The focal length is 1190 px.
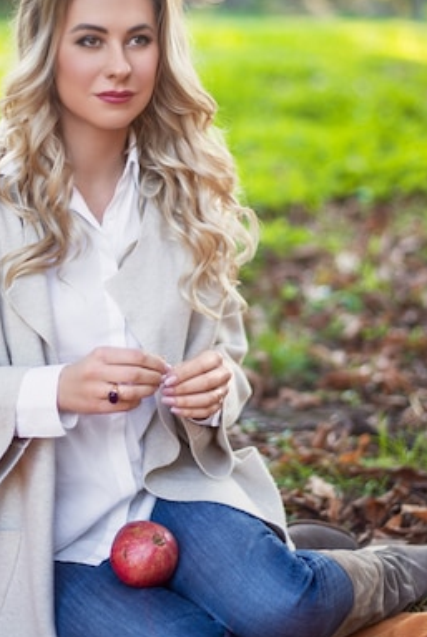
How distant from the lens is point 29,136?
282cm

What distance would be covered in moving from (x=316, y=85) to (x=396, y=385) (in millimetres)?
7653

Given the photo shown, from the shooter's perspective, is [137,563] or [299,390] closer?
[137,563]

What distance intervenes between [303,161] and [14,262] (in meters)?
6.61

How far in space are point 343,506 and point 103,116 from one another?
1689 millimetres

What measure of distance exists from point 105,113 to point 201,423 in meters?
0.78

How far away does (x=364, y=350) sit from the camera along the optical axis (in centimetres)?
554

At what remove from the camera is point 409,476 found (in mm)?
4131

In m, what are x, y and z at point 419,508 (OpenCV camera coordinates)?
(0.66, 0.61, 3.84)

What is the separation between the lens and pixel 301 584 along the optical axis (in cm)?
277

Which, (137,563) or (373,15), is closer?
(137,563)

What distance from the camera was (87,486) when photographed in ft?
9.27

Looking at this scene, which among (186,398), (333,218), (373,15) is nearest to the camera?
(186,398)

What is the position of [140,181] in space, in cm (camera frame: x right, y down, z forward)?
(-19, -35, 303)

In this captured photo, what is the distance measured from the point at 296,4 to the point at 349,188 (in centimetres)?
2750

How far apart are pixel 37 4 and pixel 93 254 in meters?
0.61

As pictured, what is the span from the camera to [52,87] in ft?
9.45

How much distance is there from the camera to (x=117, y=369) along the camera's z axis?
2.49 meters

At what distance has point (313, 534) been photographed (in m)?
3.40

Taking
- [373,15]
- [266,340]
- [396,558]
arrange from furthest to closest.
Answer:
[373,15] > [266,340] > [396,558]

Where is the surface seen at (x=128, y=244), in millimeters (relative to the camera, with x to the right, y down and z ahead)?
(-208, -181, 2910)

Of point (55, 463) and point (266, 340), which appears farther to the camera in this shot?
point (266, 340)

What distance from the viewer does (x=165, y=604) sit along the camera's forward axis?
2765mm
